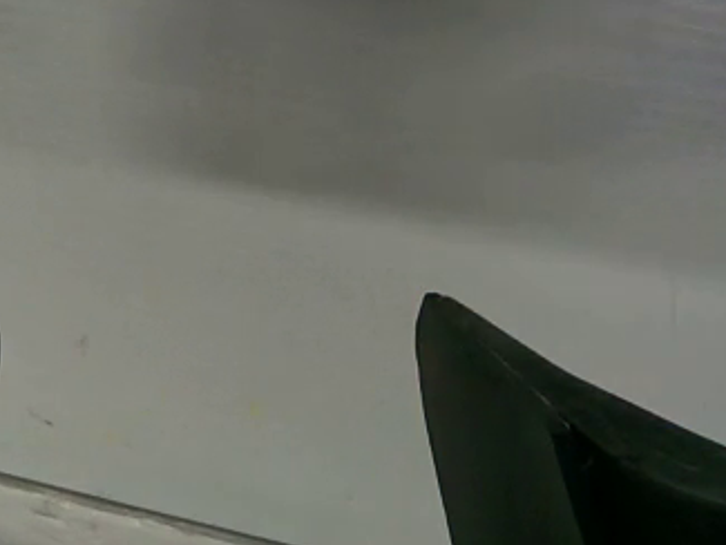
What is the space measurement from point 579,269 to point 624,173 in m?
0.03

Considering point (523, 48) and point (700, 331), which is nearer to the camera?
point (523, 48)

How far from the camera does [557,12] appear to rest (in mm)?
138

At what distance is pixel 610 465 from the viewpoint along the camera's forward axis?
0.09 meters

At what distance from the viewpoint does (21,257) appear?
0.22 m

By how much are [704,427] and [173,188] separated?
0.477 ft

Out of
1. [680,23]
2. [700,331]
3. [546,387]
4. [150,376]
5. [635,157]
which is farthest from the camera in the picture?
[150,376]

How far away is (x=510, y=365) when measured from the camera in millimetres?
114

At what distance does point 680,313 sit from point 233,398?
0.13 metres

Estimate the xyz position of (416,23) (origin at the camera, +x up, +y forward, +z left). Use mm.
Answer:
(40, 142, -9)

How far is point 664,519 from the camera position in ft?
0.23

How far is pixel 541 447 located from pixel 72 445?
0.26 m

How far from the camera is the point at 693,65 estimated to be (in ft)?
0.47

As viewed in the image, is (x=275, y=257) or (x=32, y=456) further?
(x=32, y=456)

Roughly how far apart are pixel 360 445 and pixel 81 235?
11.5 cm

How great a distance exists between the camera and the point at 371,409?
257 mm

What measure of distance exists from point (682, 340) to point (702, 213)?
0.04 m

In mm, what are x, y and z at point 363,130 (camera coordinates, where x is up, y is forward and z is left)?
(26, 165, 0)

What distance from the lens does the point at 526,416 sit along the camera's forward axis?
0.331 feet

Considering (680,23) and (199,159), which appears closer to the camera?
(680,23)

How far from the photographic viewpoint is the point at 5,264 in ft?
0.73

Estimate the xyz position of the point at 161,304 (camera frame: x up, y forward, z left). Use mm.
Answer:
(-9, 228, 53)

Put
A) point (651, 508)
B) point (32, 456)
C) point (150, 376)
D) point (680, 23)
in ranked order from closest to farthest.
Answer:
point (651, 508), point (680, 23), point (150, 376), point (32, 456)
